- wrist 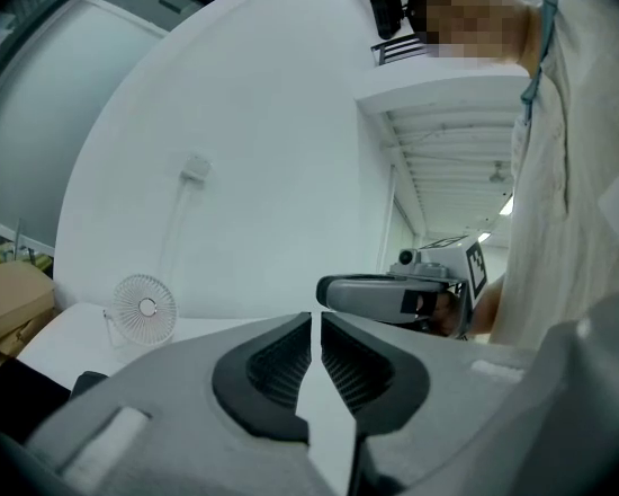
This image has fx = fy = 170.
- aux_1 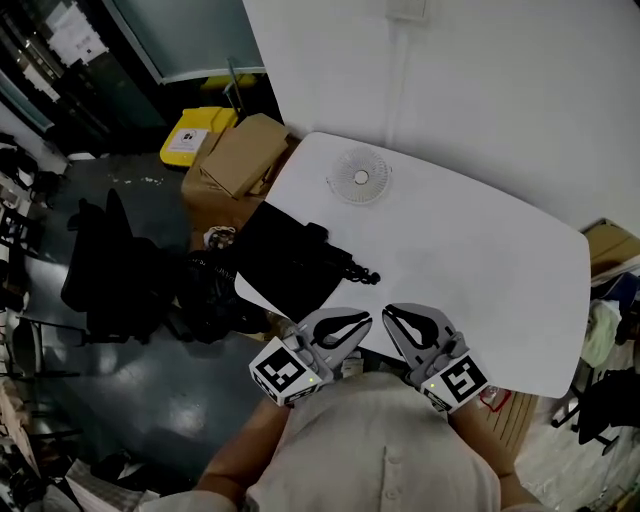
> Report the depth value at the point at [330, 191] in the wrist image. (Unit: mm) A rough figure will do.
1045
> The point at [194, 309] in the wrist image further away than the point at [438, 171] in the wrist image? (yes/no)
no
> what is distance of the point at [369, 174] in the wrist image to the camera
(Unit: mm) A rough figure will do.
1447
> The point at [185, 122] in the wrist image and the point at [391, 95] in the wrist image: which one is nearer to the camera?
point at [185, 122] in the wrist image
